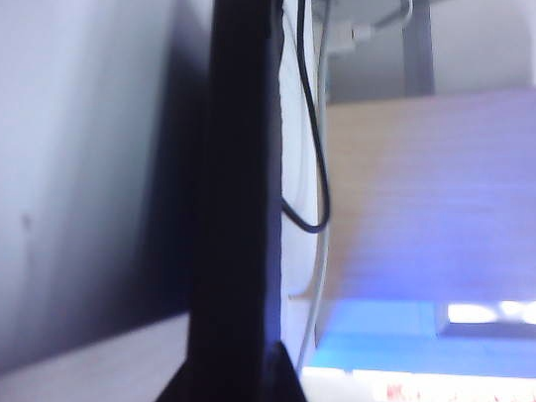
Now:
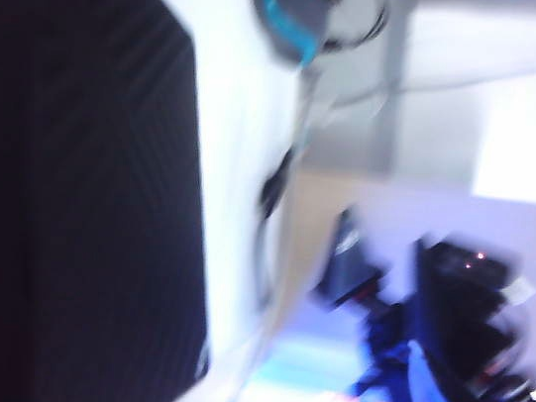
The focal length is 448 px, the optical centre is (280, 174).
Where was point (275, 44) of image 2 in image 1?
out of view
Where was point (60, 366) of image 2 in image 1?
on the gripper
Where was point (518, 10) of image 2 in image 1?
out of view
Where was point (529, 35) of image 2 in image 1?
out of view
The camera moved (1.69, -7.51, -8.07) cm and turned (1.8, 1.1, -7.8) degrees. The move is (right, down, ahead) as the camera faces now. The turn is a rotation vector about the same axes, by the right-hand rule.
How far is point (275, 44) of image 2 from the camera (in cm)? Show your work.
Same point in image 1: out of view, so can't triangulate
Estimated depth: about 30.1 cm
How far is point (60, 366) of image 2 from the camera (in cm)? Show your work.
Same point in image 1: it moves with the camera, so can't triangulate
Estimated depth: about 8.9 cm
